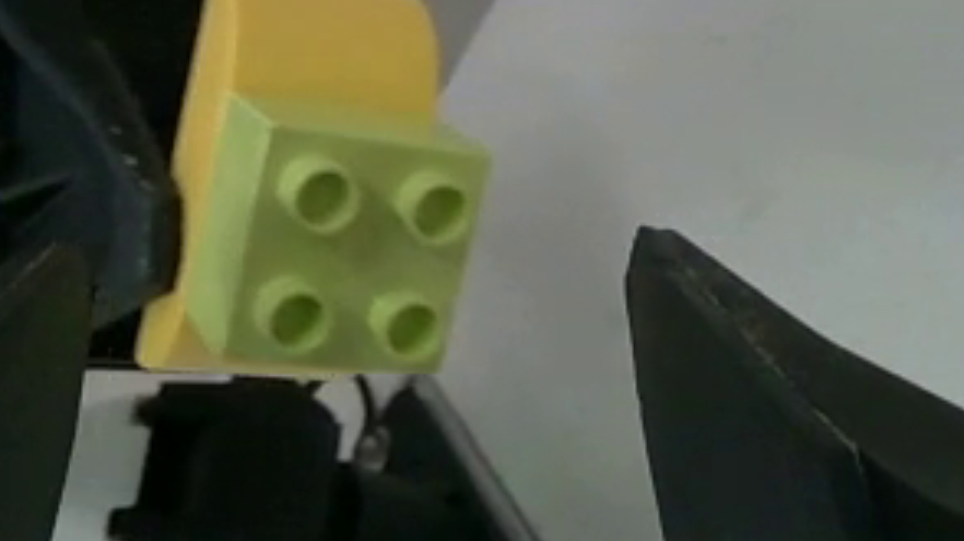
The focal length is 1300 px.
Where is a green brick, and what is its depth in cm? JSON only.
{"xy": [326, 263], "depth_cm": 16.2}
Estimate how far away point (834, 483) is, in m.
0.08
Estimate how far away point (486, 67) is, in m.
0.73
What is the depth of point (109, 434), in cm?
48.7
